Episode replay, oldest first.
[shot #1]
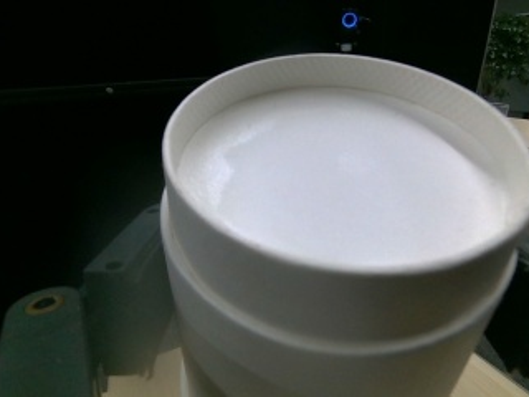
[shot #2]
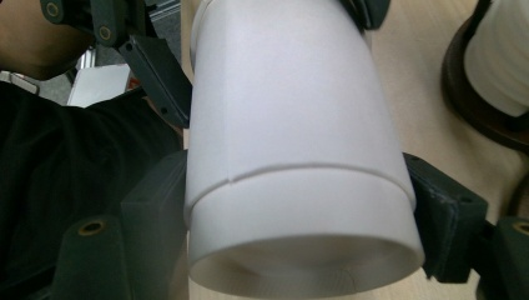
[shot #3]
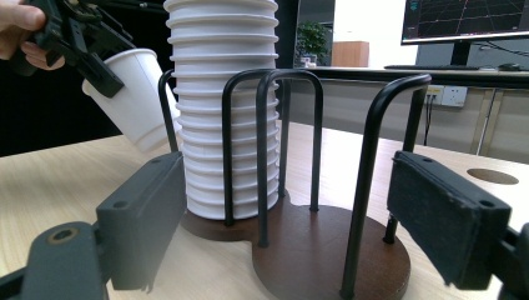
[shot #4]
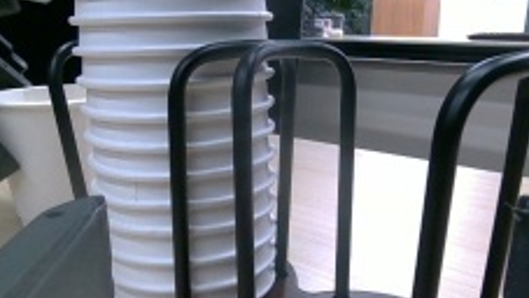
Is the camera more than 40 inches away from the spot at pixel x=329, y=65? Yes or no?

yes

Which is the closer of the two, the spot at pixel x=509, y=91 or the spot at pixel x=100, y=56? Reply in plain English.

The spot at pixel x=100, y=56, it seems.

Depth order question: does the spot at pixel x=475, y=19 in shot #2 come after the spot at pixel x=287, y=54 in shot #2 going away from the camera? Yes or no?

yes

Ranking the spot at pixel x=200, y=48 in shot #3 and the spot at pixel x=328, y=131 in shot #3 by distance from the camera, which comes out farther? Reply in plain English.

The spot at pixel x=328, y=131 in shot #3 is more distant.

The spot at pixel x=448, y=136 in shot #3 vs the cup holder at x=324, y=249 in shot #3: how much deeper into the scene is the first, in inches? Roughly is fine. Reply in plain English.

By about 44 inches.

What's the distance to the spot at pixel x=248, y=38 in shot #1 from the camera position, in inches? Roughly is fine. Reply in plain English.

About 46 inches.

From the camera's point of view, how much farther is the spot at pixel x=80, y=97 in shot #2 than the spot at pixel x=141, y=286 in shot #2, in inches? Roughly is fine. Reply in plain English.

That's about 36 inches.

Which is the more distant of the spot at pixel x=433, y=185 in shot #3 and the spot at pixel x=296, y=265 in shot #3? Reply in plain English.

The spot at pixel x=296, y=265 in shot #3 lies farther out.

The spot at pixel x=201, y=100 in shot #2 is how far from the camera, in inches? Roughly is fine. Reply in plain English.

3 inches or so.

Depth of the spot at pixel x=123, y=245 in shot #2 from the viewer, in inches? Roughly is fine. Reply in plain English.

Somewhere near 2 inches.

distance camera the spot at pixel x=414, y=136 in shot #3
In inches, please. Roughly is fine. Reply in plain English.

Its depth is about 7 inches.

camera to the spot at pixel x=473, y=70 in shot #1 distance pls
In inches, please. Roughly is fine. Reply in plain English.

Around 41 inches.

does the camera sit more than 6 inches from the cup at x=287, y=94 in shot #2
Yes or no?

no

